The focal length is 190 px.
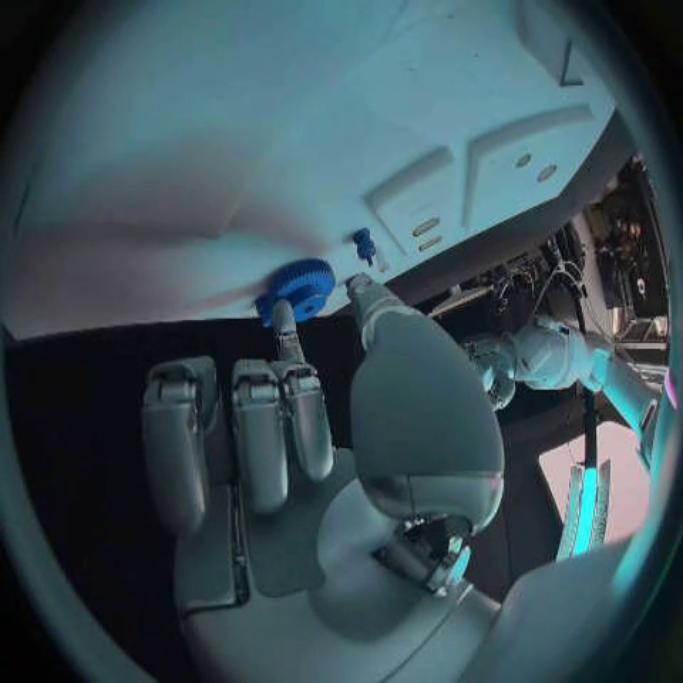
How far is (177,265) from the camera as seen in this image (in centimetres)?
8.2

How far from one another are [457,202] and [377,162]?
0.276 feet

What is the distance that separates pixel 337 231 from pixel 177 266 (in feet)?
0.336

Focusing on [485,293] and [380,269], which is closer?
[380,269]

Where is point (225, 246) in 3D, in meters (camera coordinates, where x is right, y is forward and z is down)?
(-0.061, 0.091, -0.042)

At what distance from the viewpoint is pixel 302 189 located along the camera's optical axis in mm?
78

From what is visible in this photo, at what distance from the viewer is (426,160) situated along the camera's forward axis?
0.077 m

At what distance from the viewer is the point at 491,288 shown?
1.173 metres

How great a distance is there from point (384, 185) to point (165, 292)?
5.76 inches

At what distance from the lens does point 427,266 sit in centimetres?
26.6

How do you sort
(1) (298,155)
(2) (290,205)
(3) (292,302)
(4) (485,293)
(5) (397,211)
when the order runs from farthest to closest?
(4) (485,293), (3) (292,302), (5) (397,211), (2) (290,205), (1) (298,155)

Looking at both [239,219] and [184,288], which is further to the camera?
[184,288]

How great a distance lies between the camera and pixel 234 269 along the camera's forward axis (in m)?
0.114

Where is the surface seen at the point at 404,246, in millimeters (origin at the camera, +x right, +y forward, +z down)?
(61, 158, -67)

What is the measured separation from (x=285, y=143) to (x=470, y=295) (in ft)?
5.441

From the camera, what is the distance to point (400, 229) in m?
0.128

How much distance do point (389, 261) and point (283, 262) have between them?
12.3cm

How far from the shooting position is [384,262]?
16.3 cm

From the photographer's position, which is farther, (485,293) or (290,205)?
(485,293)

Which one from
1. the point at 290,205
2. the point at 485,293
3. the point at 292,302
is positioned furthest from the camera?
the point at 485,293

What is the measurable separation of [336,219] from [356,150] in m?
0.045

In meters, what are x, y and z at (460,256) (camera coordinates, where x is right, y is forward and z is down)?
(0.200, 0.261, -0.109)

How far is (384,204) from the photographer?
9.7 centimetres
